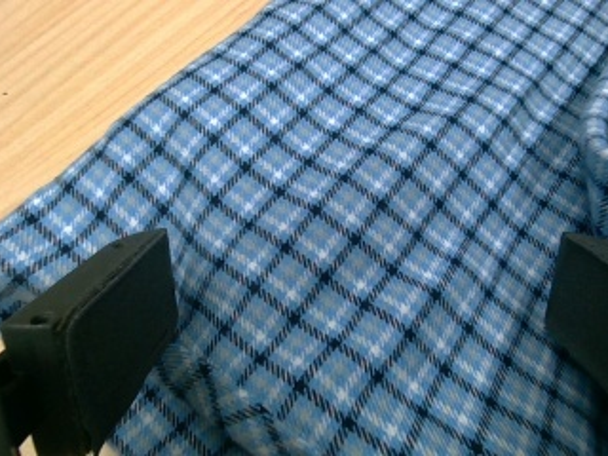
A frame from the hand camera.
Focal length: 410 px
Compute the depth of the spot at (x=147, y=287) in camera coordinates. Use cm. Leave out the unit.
7.8
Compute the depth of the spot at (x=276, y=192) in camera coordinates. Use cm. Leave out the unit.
10.1
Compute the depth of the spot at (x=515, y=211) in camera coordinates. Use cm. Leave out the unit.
10.7
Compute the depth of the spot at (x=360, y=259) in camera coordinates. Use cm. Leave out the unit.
9.6
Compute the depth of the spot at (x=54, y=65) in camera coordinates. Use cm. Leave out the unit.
15.1
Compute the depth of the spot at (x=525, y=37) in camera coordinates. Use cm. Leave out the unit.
12.7
